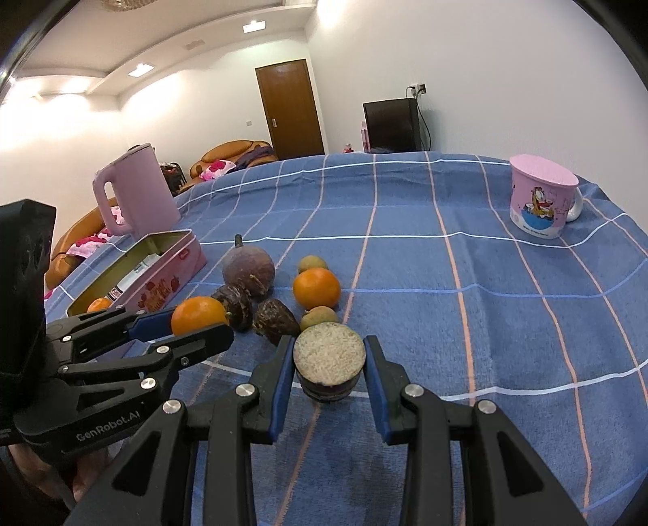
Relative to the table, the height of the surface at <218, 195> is one inch.
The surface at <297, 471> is zero inches above the table.
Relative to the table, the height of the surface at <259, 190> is one inch.
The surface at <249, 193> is one inch above the table.
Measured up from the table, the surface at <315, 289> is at one inch.
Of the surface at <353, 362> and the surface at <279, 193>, the surface at <279, 193> is lower.
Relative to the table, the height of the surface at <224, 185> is two inches.
